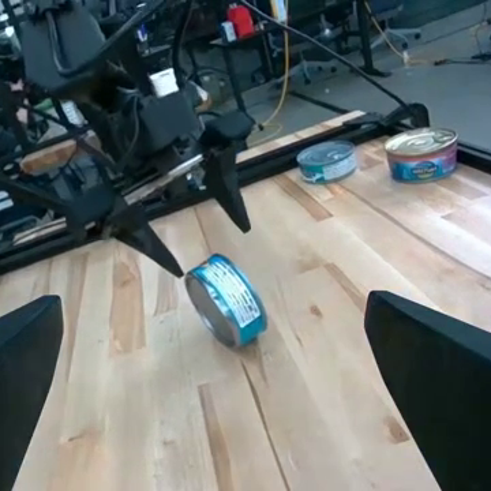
range to the can @ (222,295) - 37.8 centimeters
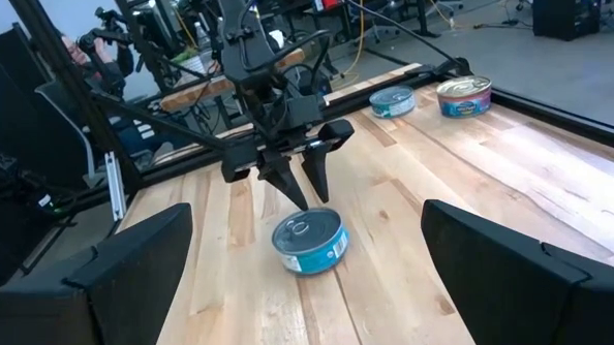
range to the can @ (309,237) - 38.9 centimeters
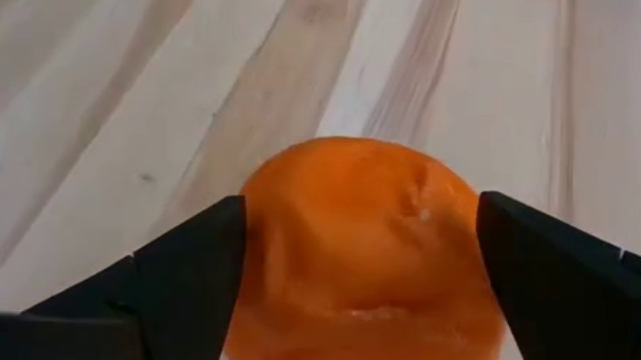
range to the orange fruit - 9.8 centimeters
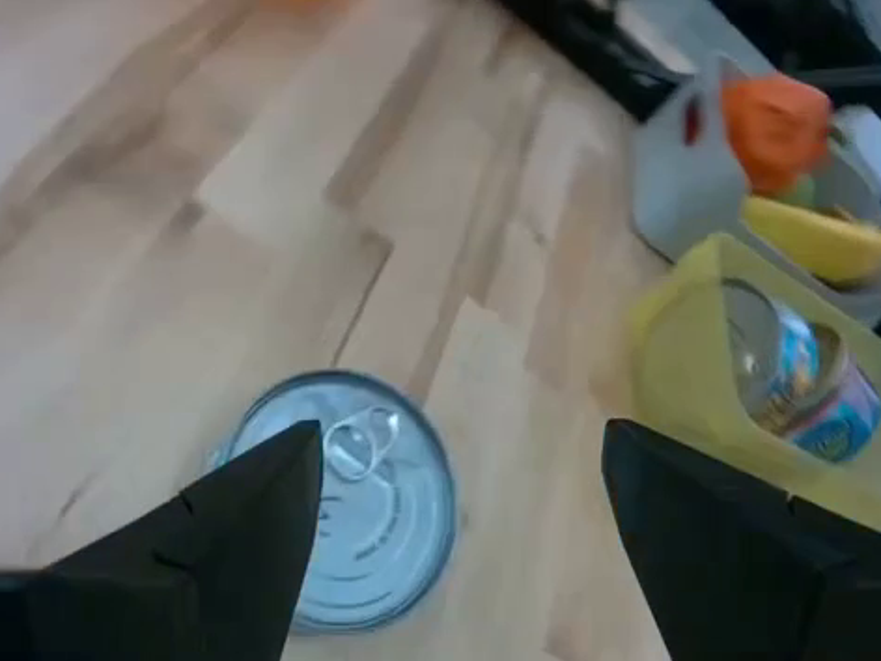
range to the can @ (385,514) - 20.7 centimeters
